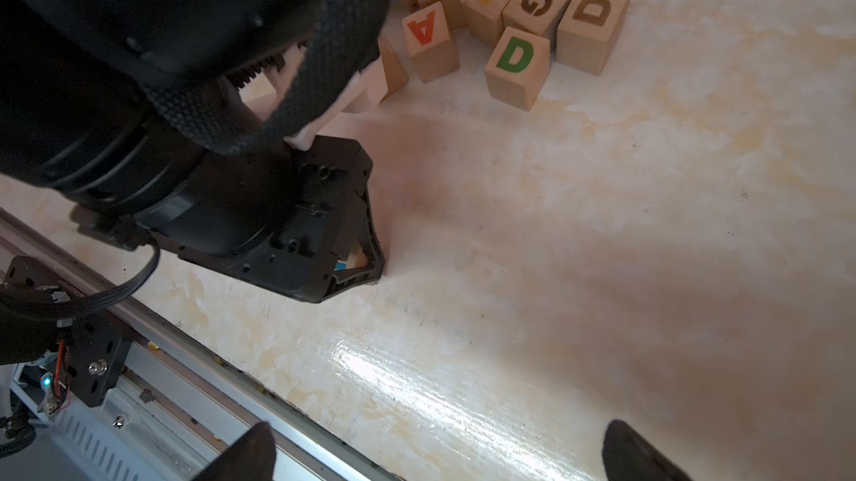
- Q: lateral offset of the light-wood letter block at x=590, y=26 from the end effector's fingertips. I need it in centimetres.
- Right: 8.8 cm.
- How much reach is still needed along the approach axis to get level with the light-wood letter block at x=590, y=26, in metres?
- Approximately 0.164 m.
